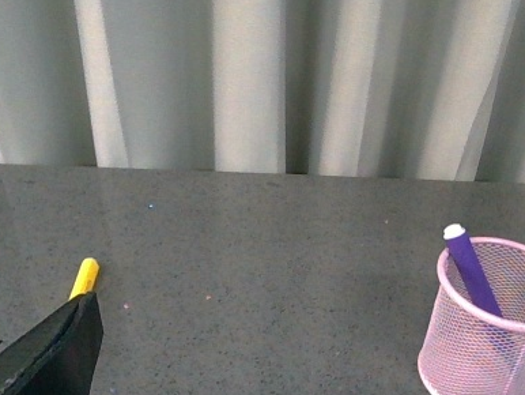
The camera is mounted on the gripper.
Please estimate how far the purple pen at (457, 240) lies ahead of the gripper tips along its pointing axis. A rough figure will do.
0.22 m
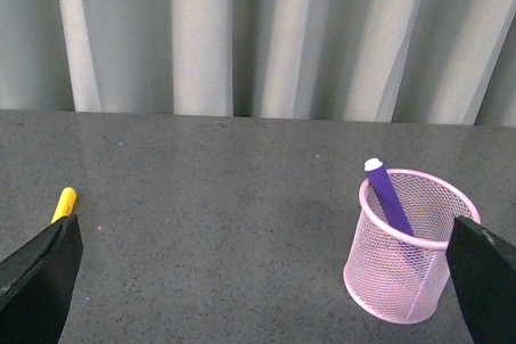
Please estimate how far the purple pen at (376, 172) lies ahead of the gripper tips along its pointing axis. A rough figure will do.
0.22 m
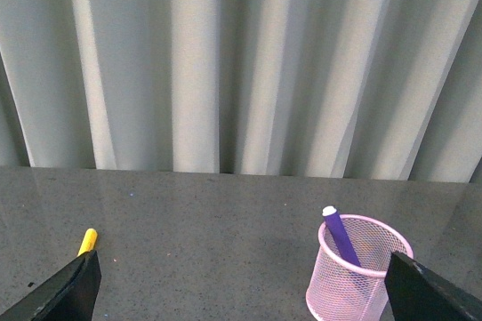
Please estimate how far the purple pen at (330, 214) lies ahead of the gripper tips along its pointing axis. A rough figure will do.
0.22 m
